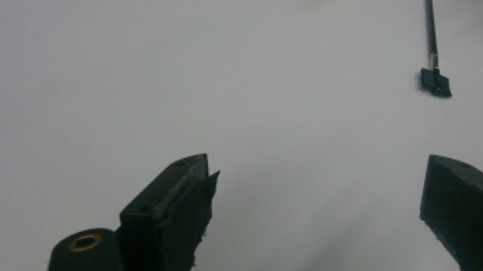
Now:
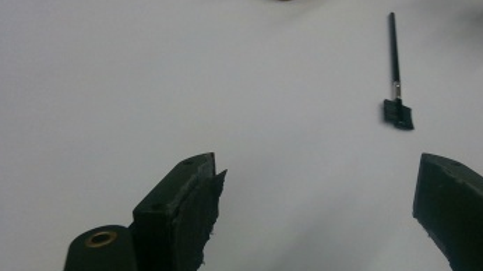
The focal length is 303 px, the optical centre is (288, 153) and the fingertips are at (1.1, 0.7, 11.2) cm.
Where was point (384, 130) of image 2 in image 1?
[419, 97]
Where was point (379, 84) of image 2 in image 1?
[415, 55]
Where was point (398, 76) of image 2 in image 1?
[436, 49]
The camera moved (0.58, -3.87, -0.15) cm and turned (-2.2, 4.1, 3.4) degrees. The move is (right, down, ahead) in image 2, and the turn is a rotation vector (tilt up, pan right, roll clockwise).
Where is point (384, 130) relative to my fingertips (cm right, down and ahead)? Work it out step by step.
Match in image 1: (419, 97)
Lens distortion: small
Without the rotation = (419, 97) rotated by (2.2, -4.1, -3.4) degrees = (391, 80)
Parallax in y = 80 - 130 = -50 px
Pixels from centre = 80 - 153 = -73 px
Depth = (focal length * move down - pixels from centre * move ahead) / parallax = (303 * (-3.87) - (-73) * (-0.15)) / (-50) = (-1172.61 - 10.95) / (-50) = -1183.56 / (-50) = 23.7 cm
Right of the camera = (x - centre x) * depth / focal length = (384 - 288) * 23.7 / 303 = 7.5 cm
Down from the camera = (y - centre y) * depth / focal length = (130 - 153) * 23.7 / 303 = -1.8 cm
Offset = (right, down, depth) - fingertips = (7.5, -1.8, 23.7) - (1.1, 0.7, 11.2) = (6.4, -2.5, 12.5) cm
Between the fingers? no
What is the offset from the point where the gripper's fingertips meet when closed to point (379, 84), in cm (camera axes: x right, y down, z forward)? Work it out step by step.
Match in image 1: (415, 55)
Lens distortion: small
Without the rotation = (415, 55) rotated by (2.2, -4.1, -3.4) degrees = (386, 38)
Parallax in y = 38 - 84 = -46 px
Pixels from centre = 38 - 153 = -115 px
Depth = (focal length * move down - pixels from centre * move ahead) / parallax = (303 * (-3.87) - (-115) * (-0.15)) / (-46) = (-1172.61 - 17.25) / (-46) = -1189.86 / (-46) = 25.9 cm
Right of the camera = (x - centre x) * depth / focal length = (379 - 288) * 25.9 / 303 = 7.8 cm
Down from the camera = (y - centre y) * depth / focal length = (84 - 153) * 25.9 / 303 = -5.9 cm
Offset = (right, down, depth) - fingertips = (7.8, -5.9, 25.9) - (1.1, 0.7, 11.2) = (6.7, -6.6, 14.7) cm
Between the fingers? no
